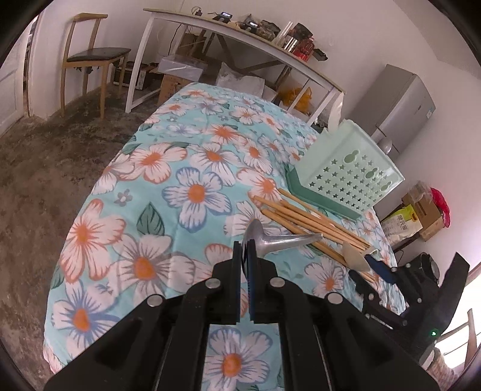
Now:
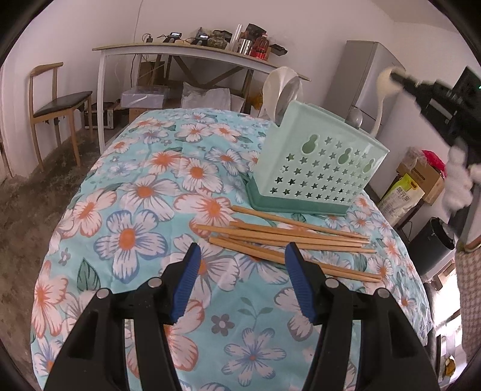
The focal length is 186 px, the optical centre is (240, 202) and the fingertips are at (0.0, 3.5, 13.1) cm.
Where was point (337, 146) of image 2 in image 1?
[369, 163]
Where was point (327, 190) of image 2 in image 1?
[350, 196]
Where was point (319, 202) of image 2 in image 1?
[340, 204]
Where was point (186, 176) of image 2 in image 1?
[246, 153]
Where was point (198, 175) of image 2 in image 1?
[255, 154]
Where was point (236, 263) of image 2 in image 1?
[281, 233]
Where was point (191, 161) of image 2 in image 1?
[249, 141]
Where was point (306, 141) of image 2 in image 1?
[349, 153]
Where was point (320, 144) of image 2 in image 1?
[357, 158]
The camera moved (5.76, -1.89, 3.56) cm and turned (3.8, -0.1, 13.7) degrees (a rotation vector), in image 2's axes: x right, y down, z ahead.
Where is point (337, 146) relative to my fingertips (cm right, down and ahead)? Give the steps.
Same point in image 1: (369, 163)
Lens distortion: too large to triangulate
Depth by eye ≈ 18.9 cm
Right of the camera ≈ 11.4 cm
Down from the camera ≈ -6.6 cm
From the fingertips = (right, down, depth) - fingertips = (11.4, -6.6, 18.9) - (0.0, 3.5, 13.1) = (11.4, -10.1, 5.8) cm
Would closing now pinch that exact spot? no
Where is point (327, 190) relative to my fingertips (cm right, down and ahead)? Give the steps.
Same point in image 1: (350, 196)
Lens distortion: too large to triangulate
Depth by eye ≈ 24.1 cm
Right of the camera ≈ 12.3 cm
Down from the camera ≈ -1.7 cm
From the fingertips = (right, down, depth) - fingertips = (12.3, -1.7, 24.1) - (0.0, 3.5, 13.1) = (12.3, -5.2, 11.0) cm
Would closing now pinch that exact spot? no
